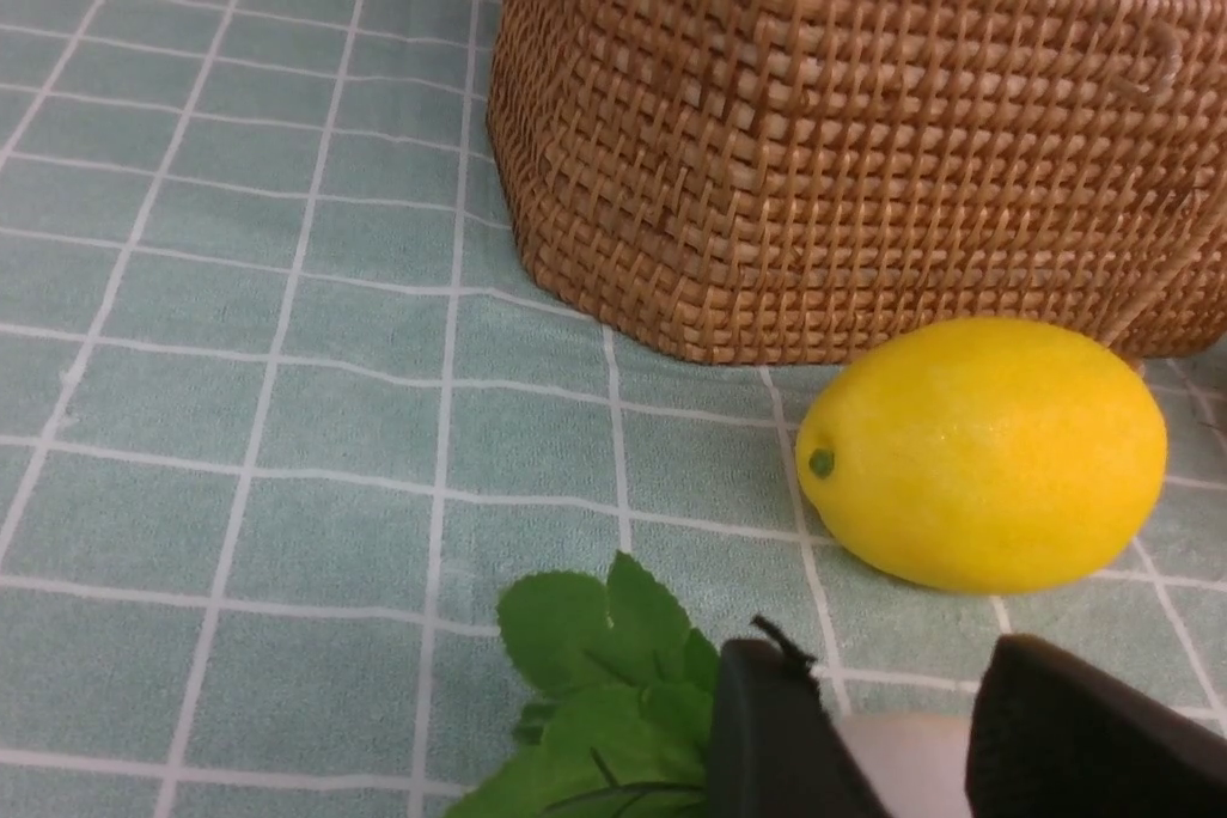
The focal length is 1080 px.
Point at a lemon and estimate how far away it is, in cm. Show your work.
Location: (982, 455)
Edges: (981, 317), (981, 593)
Size in the image = 593 - 317 = 276 px
Actual size ≈ 6.3 cm
Distance from the camera = focal length · actual size / size in the image = 1080 · 6.3 / 276 = 24.7 cm
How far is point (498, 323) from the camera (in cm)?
31.9
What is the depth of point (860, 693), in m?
0.25
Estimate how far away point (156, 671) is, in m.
0.23
